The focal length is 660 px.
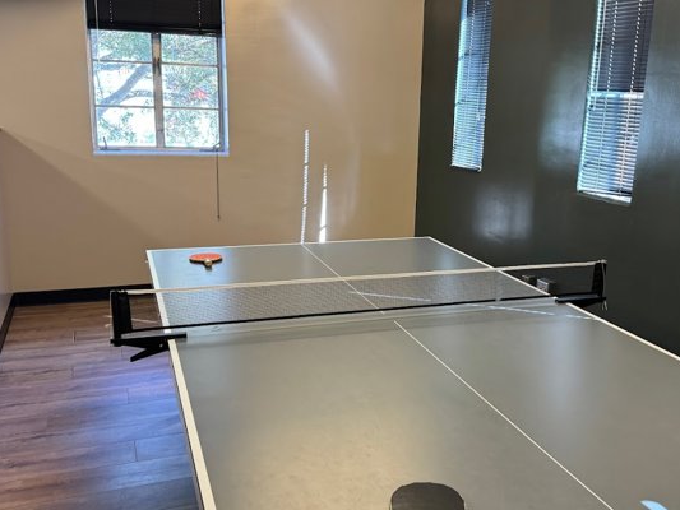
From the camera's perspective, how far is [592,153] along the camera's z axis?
11.2ft

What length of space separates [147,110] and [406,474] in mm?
4341

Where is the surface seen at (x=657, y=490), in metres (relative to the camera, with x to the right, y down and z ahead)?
(0.60, 0.44, 1.18)

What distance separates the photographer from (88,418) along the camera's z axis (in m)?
3.16

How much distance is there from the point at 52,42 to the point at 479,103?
9.59 ft

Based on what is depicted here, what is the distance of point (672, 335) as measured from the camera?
2868 mm

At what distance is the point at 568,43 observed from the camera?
11.6 feet

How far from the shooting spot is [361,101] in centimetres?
536

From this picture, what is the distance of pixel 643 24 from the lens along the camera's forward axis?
3.04m

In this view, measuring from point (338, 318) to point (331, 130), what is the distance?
11.0ft

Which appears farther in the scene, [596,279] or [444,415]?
[596,279]

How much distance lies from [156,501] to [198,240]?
116 inches

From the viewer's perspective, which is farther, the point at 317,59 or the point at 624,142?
the point at 317,59

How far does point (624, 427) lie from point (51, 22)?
14.8 ft

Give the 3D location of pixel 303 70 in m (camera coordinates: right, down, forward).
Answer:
(-0.28, -1.44, 5.17)

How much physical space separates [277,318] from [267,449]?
2.75ft

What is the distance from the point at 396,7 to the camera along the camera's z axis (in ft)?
17.3

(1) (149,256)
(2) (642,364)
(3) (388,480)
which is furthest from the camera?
(1) (149,256)

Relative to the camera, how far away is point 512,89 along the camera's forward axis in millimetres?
4070

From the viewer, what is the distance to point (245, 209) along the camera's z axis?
525 centimetres

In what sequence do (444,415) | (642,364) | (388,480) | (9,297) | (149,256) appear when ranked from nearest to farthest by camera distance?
(388,480) < (444,415) < (642,364) < (149,256) < (9,297)

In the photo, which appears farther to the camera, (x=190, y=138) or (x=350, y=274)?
(x=190, y=138)

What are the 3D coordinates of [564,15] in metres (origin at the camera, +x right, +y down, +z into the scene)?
(1.25, -1.34, 3.56)
